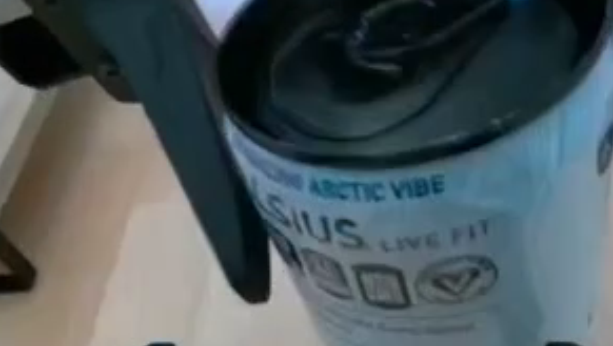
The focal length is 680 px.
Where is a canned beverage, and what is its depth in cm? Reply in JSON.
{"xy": [422, 62], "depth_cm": 9.2}
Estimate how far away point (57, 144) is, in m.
0.371
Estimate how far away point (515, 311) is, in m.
0.103
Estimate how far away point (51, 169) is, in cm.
35.9
